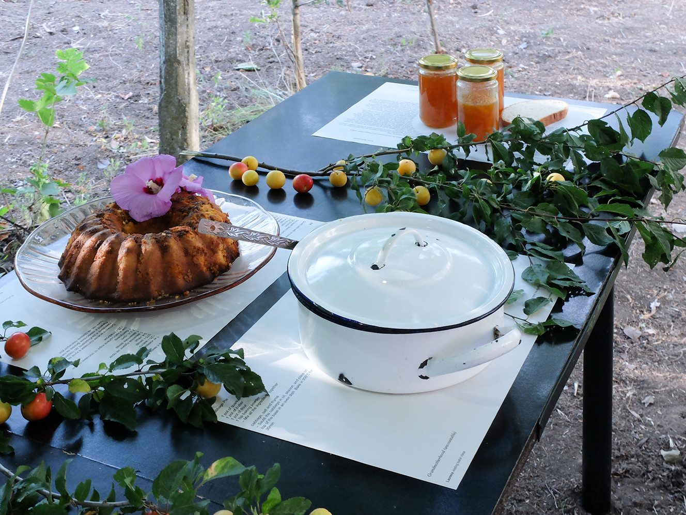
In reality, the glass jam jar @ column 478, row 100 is 2.6 inches wide.
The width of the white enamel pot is 9.2 inches.
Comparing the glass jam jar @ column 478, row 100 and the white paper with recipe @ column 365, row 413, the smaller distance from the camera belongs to the white paper with recipe.
